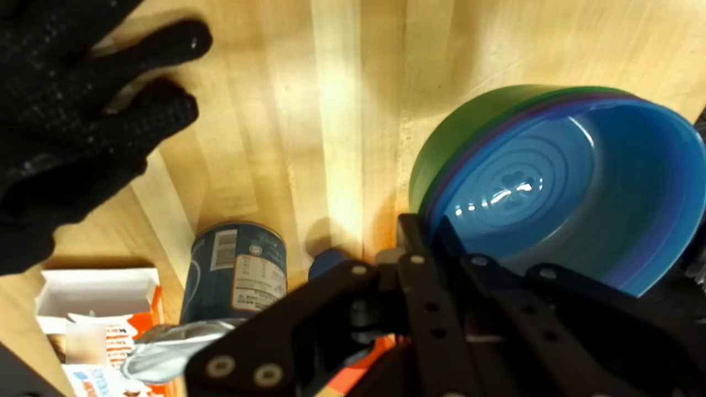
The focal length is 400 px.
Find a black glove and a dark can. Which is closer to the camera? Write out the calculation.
Black glove: pixel (74, 149), depth ~ 20.4 cm
Dark can: pixel (236, 280), depth ~ 27.3 cm
Comparison: 20.4 < 27.3
Closer: black glove
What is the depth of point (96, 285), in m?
0.32
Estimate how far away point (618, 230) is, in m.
0.20
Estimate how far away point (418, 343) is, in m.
0.08
